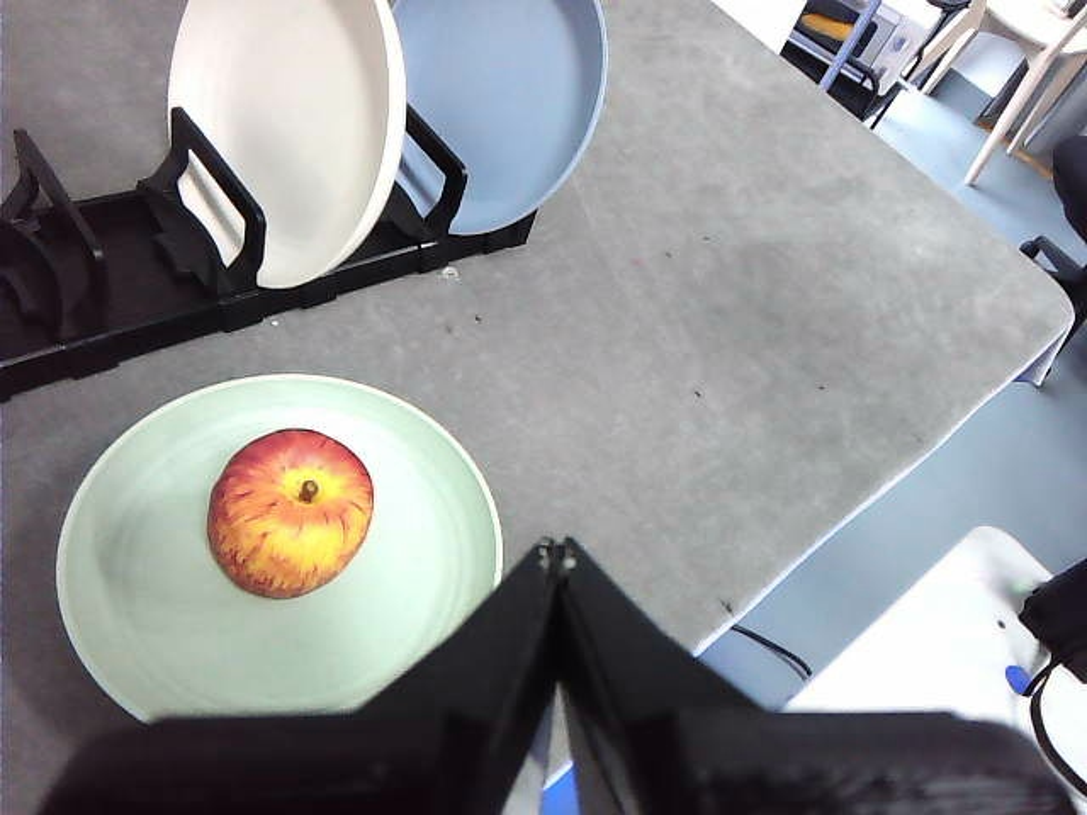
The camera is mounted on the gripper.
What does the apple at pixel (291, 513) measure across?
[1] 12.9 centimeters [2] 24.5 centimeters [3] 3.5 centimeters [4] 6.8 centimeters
[4] 6.8 centimeters
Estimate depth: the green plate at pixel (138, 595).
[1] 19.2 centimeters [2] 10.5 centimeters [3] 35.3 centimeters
[3] 35.3 centimeters
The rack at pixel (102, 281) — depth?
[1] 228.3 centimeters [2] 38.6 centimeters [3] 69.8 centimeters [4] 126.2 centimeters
[2] 38.6 centimeters
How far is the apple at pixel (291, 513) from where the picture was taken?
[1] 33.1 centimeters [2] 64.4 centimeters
[1] 33.1 centimeters
